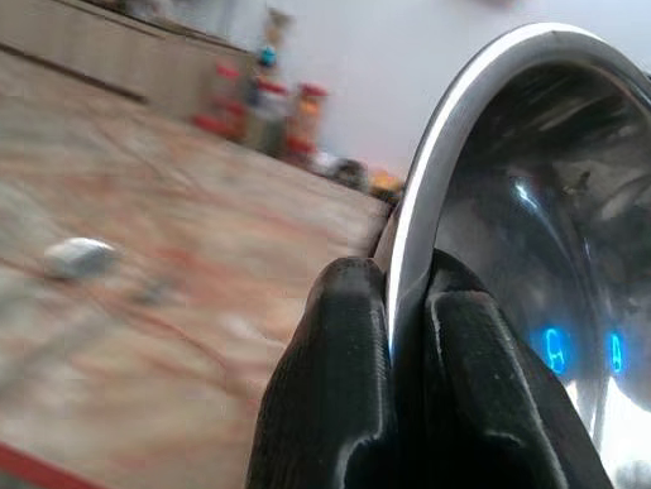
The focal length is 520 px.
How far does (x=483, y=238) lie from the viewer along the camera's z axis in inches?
5.89

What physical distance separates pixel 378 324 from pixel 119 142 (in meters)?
0.87

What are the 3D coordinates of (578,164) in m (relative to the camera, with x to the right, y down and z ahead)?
(0.082, -0.026, 0.161)

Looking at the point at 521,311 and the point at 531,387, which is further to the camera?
the point at 521,311

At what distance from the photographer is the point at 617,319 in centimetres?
18.1

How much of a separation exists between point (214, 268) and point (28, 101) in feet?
1.93

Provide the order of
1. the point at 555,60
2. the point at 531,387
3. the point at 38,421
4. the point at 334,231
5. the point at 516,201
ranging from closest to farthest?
the point at 531,387 → the point at 555,60 → the point at 516,201 → the point at 38,421 → the point at 334,231

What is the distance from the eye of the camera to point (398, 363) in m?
0.07

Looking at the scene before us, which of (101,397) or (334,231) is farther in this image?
(334,231)

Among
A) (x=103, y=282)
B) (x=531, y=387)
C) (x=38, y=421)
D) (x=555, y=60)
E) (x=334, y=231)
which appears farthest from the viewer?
(x=334, y=231)

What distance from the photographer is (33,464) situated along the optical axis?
0.26 m

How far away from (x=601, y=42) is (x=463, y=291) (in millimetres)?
93

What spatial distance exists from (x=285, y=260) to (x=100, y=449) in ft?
1.16

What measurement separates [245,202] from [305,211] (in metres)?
0.11

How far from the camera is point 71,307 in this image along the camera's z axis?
1.256 ft

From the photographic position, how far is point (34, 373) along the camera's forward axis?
313 mm

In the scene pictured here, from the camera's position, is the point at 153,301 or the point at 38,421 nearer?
the point at 38,421

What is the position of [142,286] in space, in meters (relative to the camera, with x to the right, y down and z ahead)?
(-0.156, 0.036, 0.443)

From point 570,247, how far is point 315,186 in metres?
0.84

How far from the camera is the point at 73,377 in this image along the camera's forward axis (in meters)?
0.32

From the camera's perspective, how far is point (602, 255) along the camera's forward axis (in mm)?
178

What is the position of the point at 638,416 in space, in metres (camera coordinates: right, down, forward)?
(0.110, 0.061, 0.174)

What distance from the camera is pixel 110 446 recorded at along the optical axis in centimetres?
28.4
